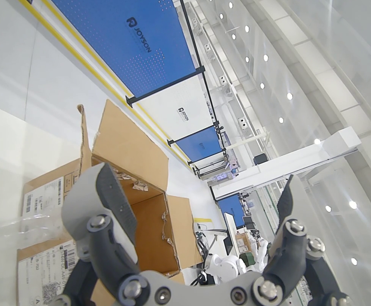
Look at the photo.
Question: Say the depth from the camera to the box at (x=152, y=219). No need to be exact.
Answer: about 0.5 m

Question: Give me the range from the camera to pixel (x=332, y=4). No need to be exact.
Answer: about 4.3 m

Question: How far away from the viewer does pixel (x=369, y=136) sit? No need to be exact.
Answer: about 3.9 m

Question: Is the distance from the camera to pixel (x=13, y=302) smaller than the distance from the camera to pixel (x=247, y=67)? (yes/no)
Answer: yes

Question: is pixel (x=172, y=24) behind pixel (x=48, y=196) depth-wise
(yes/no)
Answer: yes

